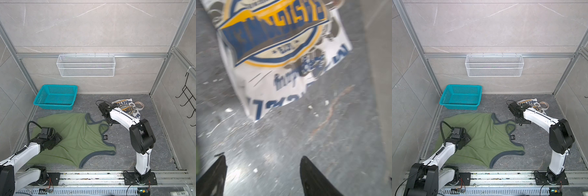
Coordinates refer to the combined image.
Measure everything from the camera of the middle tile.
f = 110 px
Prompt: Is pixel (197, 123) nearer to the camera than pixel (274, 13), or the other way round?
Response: pixel (197, 123)

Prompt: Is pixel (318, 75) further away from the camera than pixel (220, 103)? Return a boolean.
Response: true

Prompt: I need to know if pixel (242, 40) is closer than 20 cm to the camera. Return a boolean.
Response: true

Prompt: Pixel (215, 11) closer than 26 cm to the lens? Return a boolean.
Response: true

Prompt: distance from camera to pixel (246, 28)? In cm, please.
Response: 13.1 cm

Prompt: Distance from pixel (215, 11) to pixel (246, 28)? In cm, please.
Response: 4.5 cm

